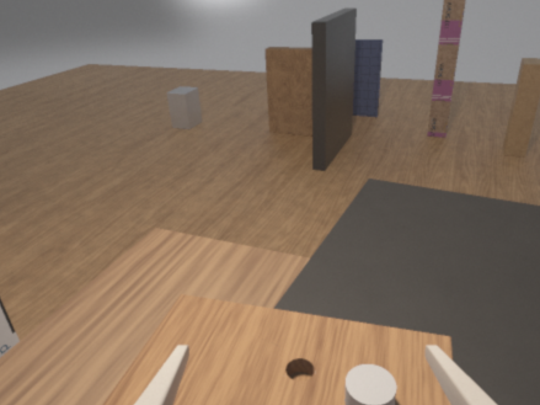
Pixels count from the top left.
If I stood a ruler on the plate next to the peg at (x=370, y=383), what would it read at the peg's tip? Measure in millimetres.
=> 11 mm.
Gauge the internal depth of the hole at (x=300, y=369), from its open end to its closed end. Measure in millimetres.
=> 9 mm.
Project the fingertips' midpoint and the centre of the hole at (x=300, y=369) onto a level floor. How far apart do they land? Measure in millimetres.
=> 36 mm.
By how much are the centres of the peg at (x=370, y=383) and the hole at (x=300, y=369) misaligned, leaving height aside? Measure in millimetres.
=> 34 mm.
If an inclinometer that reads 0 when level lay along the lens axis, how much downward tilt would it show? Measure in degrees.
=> 28°.
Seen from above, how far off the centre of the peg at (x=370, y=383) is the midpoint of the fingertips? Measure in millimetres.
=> 32 mm.
